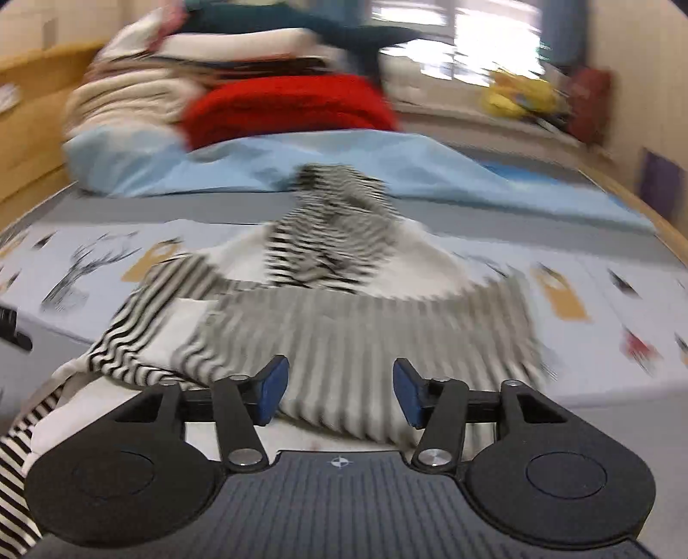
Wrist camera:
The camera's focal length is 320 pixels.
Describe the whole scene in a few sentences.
A black two-fingered gripper with blue tips reaches in from the bottom of the photo towards a rumpled black-and-white striped garment. Behind it lie a white cloth printed with deer and other motifs and a light blue cloth. At the back there is a pile of folded textiles, including a red one, near a bright window.
Give me the range from the camera to the light blue quilt @ <276, 159>.
71.5 cm
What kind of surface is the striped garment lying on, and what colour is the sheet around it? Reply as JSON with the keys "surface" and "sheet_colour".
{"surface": "bed", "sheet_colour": "grey"}
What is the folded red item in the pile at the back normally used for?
It looks like a blanket, which is normally used to keep someone warm.
